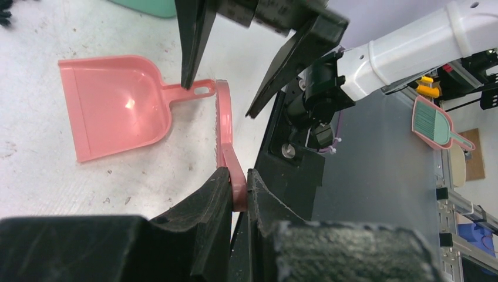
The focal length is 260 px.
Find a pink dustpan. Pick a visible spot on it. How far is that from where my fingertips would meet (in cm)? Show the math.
Where the fingertips would meet: pixel (238, 173), depth ≈ 14.9 cm
Pink dustpan: pixel (120, 97), depth ≈ 36.8 cm
Forward = object depth − fingertip depth = 36.8 − 14.9 = 21.9 cm
Right of the fingertips ≈ -18.1 cm
Down from the fingertips ≈ -8.5 cm
Distance = √(forward² + right² + down²) = √(21.9² + (-18.1)² + (-8.5)²) = 29.7 cm
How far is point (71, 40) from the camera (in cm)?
36.4
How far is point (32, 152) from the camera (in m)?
0.30
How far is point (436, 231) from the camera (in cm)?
60.5
